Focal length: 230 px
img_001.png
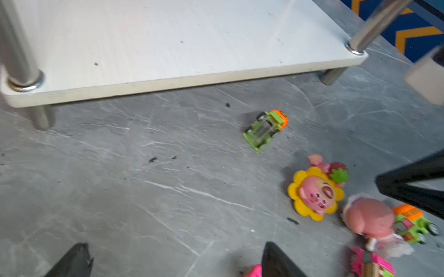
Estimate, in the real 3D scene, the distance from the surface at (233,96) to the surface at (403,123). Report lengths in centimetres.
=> 31.2
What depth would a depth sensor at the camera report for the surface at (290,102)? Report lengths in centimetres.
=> 39.8
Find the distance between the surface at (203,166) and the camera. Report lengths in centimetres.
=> 28.0
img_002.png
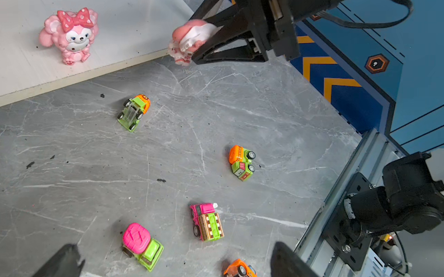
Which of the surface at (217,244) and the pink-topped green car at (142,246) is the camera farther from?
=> surface at (217,244)
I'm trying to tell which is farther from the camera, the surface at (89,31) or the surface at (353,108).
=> surface at (353,108)
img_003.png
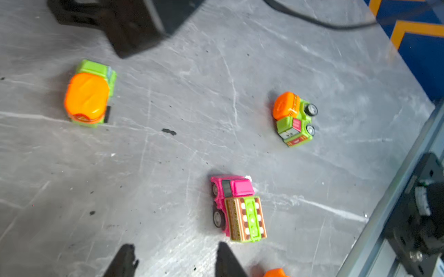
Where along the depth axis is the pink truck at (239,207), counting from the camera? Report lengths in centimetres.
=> 18.2
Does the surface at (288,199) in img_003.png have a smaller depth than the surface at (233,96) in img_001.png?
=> Yes
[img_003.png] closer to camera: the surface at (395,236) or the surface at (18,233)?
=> surface at (18,233)
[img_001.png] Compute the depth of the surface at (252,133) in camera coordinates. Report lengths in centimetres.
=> 31.7
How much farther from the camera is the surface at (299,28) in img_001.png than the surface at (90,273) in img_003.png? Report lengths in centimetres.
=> 25.7
